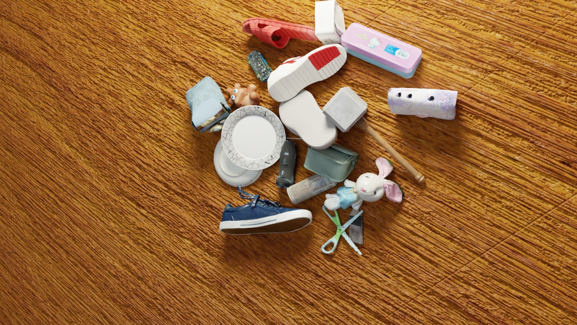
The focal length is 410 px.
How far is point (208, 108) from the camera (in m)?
1.21
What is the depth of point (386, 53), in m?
1.06
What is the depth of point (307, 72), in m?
1.12
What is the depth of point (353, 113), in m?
1.02
